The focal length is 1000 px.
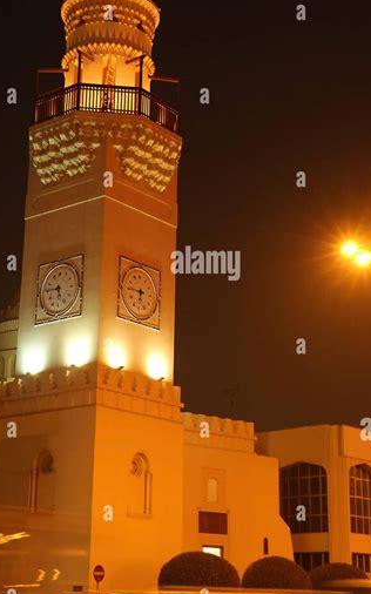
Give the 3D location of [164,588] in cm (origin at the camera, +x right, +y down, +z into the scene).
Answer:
(-62, 885, 3030)

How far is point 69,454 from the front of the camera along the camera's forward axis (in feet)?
104

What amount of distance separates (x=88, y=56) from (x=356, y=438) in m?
20.3

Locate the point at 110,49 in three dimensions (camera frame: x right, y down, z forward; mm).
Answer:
(-2792, -9260, 37375)

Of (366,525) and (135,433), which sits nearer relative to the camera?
(135,433)

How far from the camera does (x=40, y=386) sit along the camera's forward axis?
33208 millimetres

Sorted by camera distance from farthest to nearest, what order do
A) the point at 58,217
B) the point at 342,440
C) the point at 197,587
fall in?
the point at 342,440 → the point at 58,217 → the point at 197,587

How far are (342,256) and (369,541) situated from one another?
1941cm

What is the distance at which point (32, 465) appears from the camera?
32626 mm

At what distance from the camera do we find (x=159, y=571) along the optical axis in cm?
3209

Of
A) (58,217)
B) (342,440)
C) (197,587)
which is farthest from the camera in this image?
(342,440)

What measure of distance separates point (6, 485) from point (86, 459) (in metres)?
3.75

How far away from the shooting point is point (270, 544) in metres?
37.6

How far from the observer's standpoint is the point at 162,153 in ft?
119

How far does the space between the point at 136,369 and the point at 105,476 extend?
14.4 ft

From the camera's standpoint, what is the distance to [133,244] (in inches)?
1384

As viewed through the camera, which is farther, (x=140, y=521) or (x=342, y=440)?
(x=342, y=440)

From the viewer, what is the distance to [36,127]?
36.5 metres

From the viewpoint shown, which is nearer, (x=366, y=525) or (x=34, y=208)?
(x=34, y=208)

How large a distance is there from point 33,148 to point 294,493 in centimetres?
1898

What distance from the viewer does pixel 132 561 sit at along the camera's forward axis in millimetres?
31272

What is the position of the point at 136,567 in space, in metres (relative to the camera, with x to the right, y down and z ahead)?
(-1.53, 8.51, 31.43)

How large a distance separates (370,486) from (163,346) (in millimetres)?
15437
